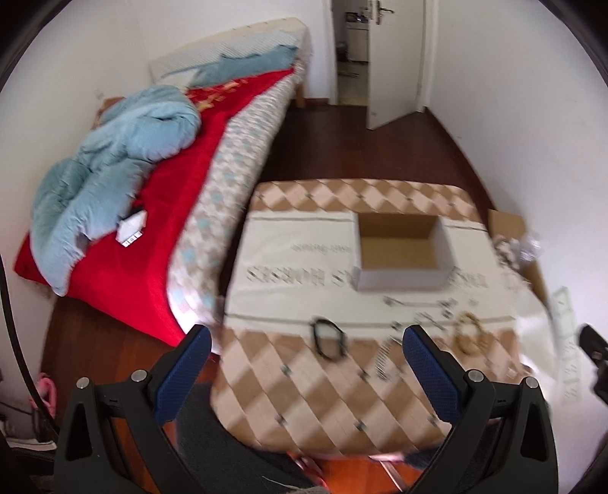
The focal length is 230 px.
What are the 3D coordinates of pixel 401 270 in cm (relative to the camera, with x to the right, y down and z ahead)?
(14.8, 2.0, 34.0)

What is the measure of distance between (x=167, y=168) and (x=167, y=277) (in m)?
0.417

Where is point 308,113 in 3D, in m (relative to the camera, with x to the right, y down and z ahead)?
(0.022, -1.288, 1.805)

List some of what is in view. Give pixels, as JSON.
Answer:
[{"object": "band", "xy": [329, 338]}]

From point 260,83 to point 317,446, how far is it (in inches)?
62.72

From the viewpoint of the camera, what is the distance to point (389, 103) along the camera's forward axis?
148.1 centimetres

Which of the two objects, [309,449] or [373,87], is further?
[373,87]

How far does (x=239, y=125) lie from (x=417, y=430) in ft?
3.315

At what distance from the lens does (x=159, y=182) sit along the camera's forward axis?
0.575 meters

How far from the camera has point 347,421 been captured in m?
0.284

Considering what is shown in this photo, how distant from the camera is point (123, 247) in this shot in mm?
436

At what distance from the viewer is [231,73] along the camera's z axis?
1.307 metres

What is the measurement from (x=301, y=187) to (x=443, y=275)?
1.262 feet

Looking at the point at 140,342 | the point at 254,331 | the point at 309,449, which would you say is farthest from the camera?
the point at 140,342

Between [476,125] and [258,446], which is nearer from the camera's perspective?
[258,446]

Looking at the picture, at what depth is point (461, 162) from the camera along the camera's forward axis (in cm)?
128.3

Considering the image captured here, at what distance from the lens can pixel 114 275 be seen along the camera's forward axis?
41.1 centimetres

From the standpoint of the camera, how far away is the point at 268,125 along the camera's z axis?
837mm
